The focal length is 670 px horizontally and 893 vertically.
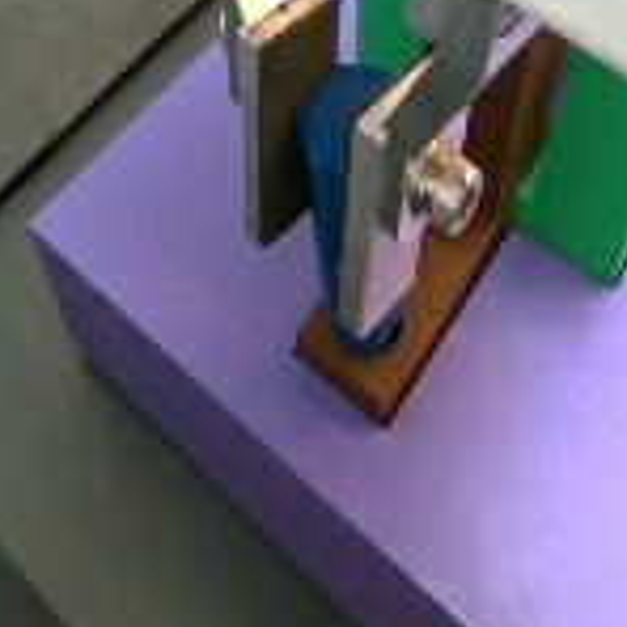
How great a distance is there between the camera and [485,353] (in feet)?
0.649

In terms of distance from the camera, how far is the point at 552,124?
21.4 centimetres

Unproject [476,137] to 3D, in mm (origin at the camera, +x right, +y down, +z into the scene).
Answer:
(46, -37, 195)

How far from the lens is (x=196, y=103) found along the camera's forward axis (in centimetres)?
25.4

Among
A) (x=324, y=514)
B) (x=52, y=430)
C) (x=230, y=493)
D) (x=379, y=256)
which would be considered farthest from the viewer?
(x=52, y=430)

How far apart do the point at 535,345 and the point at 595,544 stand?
48 mm

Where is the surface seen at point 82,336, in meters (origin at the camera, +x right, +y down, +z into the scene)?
(-0.088, 0.007, 0.251)

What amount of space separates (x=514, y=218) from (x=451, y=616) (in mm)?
103

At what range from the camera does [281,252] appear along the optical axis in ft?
0.715

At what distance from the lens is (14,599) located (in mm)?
198

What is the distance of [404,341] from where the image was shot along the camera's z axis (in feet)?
0.618

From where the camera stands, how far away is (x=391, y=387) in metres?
0.181

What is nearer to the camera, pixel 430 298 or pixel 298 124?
pixel 298 124

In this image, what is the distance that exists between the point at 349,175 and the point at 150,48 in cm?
26.1

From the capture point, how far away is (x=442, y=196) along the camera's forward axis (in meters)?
0.118

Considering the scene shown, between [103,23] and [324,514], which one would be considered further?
[103,23]

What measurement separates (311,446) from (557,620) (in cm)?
7.0

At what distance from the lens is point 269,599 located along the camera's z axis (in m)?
0.216

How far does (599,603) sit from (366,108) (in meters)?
0.107

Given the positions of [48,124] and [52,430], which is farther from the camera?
[48,124]

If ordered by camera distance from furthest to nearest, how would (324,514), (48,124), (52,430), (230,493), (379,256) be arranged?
(48,124)
(52,430)
(230,493)
(324,514)
(379,256)

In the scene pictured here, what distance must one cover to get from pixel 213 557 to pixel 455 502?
9.0cm

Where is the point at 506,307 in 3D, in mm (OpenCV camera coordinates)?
(59, -1, 206)
